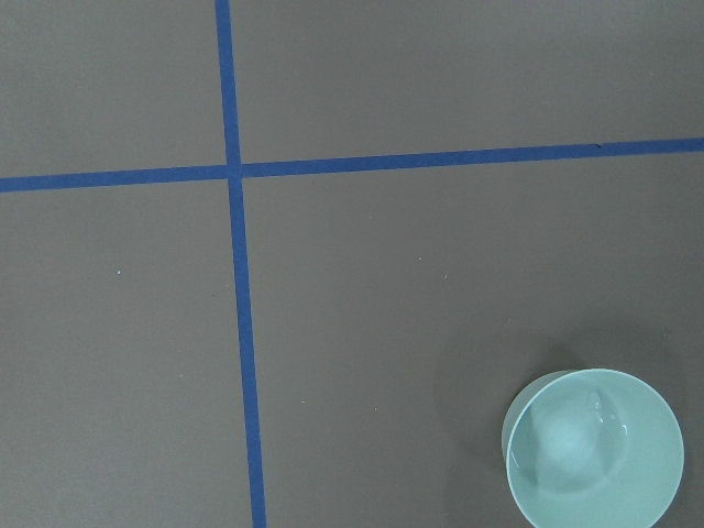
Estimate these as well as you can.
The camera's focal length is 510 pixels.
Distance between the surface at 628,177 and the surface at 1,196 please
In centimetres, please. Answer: 46.0 centimetres
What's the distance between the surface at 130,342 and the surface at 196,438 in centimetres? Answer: 8.5 centimetres
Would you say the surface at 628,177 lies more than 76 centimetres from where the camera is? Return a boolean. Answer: false
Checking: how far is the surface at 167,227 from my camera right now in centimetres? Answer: 37.0 centimetres
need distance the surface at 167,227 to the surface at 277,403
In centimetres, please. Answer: 15.1 centimetres
